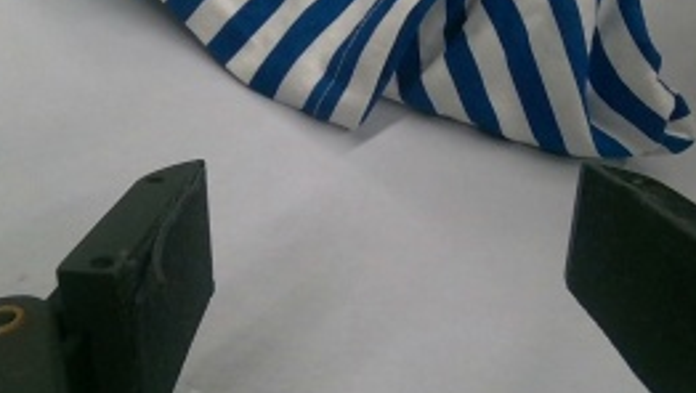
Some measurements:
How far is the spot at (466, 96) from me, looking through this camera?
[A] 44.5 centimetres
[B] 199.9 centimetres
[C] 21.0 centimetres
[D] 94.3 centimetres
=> C
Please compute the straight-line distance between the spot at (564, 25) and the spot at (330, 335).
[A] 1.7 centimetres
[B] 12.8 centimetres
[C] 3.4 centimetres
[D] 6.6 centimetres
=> B
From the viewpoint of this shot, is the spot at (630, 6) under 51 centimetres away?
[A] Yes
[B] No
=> A
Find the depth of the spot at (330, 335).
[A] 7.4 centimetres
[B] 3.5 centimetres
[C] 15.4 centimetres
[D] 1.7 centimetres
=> C
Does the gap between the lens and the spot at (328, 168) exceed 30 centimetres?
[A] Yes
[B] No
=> B
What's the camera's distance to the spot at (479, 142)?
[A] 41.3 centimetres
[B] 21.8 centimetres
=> B
